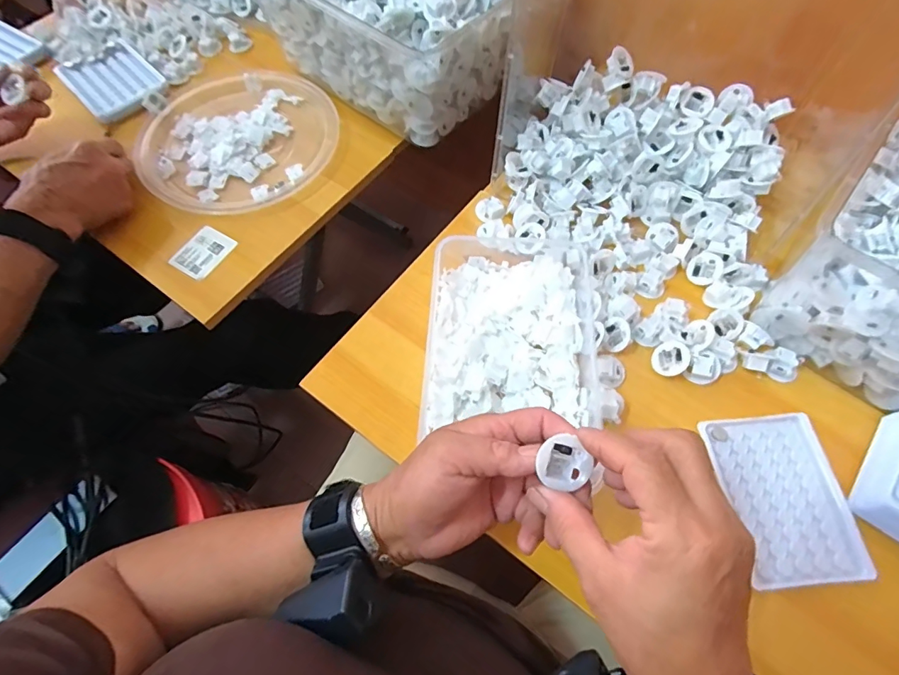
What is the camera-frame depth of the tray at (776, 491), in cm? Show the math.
Edges: (757, 417), (816, 585)
Actual size parallel to the image plane ≈ 14.6 cm
Apparent size = sqrt((816 - 757)^2 + (585 - 417)^2) = 178 px
Focal length ≈ 460 px
Distance = focal length * actual size / apparent size = 460 * 14.6 / 178 = 37.7 cm
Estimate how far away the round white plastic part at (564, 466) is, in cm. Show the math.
Edges: (566, 433), (566, 493)
Actual size parallel to the image plane ≈ 3.4 cm
Apparent size = 493 - 433 = 60 px
Distance = focal length * actual size / apparent size = 460 * 3.4 / 60 = 26.1 cm
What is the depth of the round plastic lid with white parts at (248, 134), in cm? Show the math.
Edges: (136, 174), (337, 112)
Actual size parallel to the image plane ≈ 26.5 cm
Apparent size = sqrt((337 - 136)^2 + (174 - 112)^2) = 210 px
Distance = focal length * actual size / apparent size = 460 * 26.5 / 210 = 58.0 cm
